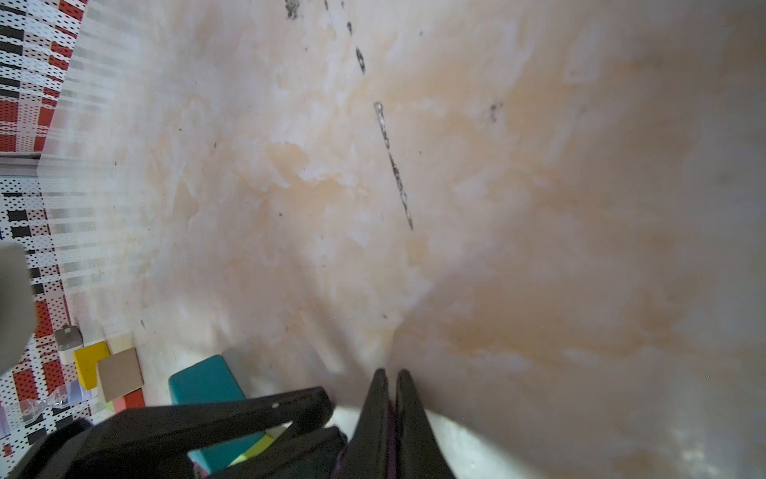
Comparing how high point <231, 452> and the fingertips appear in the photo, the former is lower.
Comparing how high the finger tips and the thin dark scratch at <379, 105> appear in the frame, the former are lower.
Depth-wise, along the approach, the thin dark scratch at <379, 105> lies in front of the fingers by 3.9 cm.
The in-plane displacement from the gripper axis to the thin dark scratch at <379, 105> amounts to 0.3 cm left and 8.4 cm up.
